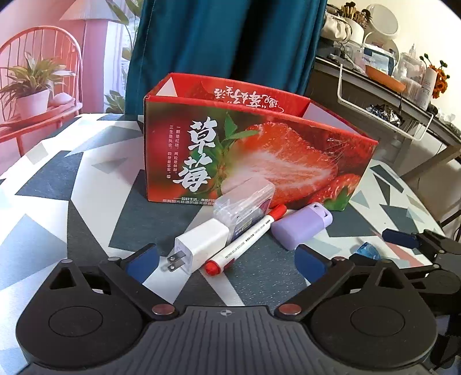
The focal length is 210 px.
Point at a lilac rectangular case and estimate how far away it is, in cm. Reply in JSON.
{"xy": [293, 229], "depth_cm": 23.3}
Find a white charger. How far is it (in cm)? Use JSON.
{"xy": [200, 242], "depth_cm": 17.6}
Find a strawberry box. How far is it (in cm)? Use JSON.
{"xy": [213, 133], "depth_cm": 21.0}
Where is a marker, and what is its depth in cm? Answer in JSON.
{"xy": [224, 258], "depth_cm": 19.1}
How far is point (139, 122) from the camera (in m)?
0.450
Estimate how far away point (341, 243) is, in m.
0.259
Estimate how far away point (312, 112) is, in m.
0.401
